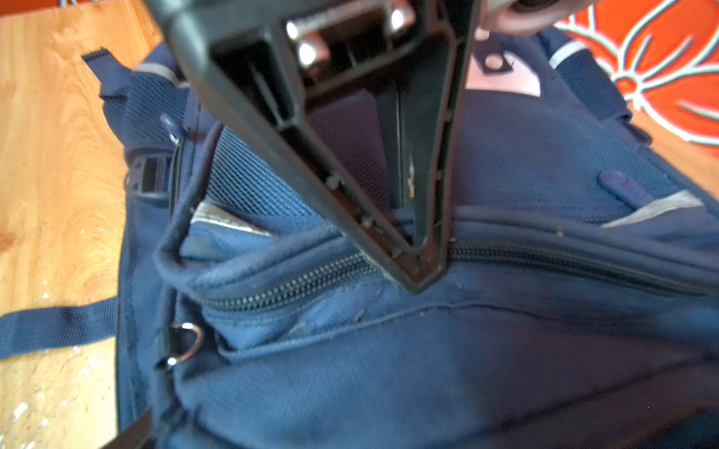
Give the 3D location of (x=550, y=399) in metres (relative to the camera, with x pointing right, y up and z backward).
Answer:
(0.064, -0.055, -0.081)

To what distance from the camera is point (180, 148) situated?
0.463 feet

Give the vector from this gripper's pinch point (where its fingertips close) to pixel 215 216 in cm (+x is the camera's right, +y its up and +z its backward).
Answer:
(-5.0, 5.1, -0.1)

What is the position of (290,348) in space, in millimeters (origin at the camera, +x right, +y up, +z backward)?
(-20, -40, -82)

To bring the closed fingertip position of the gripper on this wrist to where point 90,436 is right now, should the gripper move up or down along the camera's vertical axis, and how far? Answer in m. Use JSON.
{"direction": "down", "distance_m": 0.059}

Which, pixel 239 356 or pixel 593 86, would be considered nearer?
pixel 239 356

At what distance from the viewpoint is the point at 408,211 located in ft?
0.288

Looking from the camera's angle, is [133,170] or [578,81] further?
[578,81]

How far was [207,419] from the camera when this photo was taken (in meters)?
0.070

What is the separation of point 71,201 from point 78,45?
23.4 centimetres

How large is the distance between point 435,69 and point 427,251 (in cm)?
5.2

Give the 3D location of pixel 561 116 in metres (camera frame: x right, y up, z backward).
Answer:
(0.144, 0.064, -0.172)

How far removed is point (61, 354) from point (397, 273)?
0.685 feet

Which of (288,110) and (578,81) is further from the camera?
(578,81)

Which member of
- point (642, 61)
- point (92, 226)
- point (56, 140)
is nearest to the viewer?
point (92, 226)

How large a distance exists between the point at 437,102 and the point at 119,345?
18.7 cm

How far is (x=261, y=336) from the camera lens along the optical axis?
0.274 ft

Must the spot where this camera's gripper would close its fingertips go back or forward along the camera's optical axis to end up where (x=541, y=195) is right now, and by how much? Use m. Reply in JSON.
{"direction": "forward", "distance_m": 0.037}

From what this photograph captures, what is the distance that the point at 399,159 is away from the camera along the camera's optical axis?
83 millimetres

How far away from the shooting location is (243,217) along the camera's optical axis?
9.7 centimetres

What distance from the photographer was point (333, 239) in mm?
85

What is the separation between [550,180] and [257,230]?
0.504ft

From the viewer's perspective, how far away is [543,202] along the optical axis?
0.129m

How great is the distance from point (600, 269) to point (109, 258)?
0.287m

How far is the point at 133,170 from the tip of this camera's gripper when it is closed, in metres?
0.155

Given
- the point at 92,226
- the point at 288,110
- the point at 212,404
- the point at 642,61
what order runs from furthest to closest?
the point at 642,61 > the point at 92,226 > the point at 212,404 > the point at 288,110

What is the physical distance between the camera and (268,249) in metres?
0.082
